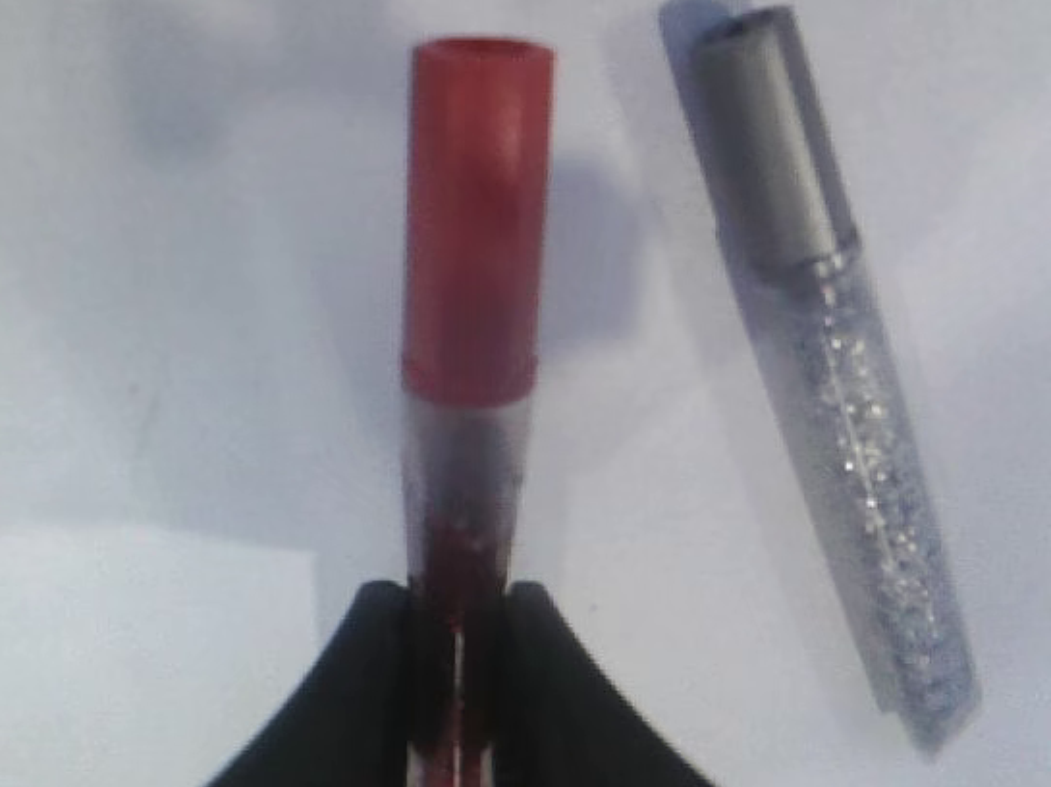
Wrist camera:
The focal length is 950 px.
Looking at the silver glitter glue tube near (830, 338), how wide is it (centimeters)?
1.8
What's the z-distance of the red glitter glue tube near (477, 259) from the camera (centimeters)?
8.7
